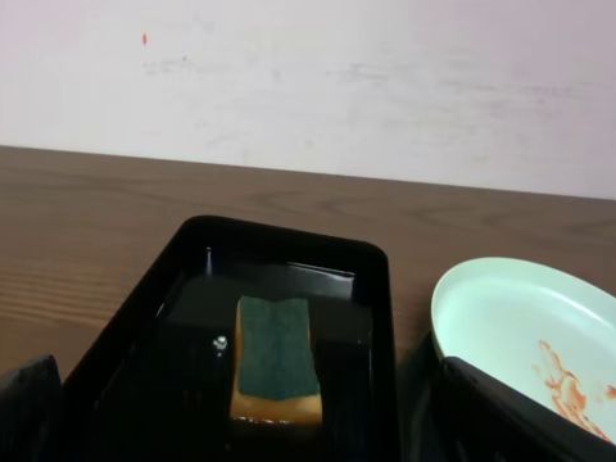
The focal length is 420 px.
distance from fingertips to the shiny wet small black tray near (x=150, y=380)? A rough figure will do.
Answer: ~8 in
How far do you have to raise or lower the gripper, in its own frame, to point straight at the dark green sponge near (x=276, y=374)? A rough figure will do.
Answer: down 5 in
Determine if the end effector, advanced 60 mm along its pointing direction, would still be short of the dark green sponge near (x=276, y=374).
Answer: yes
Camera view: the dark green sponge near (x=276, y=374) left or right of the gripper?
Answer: right
